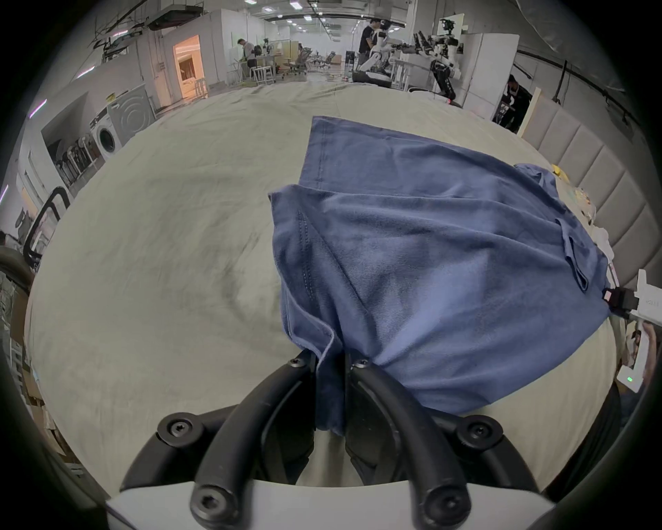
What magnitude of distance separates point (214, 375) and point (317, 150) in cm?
21.6

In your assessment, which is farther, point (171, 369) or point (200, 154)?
point (200, 154)

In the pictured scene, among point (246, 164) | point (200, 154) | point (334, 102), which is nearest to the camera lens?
point (246, 164)

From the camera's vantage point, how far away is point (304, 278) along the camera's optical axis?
4.61 inches

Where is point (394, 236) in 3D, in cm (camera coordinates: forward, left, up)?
(13.2, -4.4, 2.1)

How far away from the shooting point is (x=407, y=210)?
14.4 cm

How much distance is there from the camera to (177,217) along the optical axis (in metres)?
0.150

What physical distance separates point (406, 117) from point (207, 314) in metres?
0.474

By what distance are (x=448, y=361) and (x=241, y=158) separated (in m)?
0.276

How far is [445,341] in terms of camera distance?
0.344ft

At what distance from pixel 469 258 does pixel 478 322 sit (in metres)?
0.047

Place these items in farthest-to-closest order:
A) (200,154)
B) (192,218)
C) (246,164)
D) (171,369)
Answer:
(200,154) > (246,164) > (192,218) > (171,369)

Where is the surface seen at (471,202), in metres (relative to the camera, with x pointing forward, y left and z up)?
(0.149, -0.133, 0.061)

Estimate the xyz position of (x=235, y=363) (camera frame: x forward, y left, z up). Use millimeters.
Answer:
(98, 57, -58)

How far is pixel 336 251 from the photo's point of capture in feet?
0.424

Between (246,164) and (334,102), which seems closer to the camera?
(246,164)

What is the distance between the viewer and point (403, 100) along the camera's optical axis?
0.437 m

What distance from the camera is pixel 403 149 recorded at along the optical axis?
0.188 meters

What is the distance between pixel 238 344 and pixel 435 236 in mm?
152

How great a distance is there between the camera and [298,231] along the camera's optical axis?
0.127 metres

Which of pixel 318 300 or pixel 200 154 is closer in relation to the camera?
pixel 318 300

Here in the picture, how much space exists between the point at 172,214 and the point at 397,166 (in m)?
0.235

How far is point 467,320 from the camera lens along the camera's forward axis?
0.348 feet
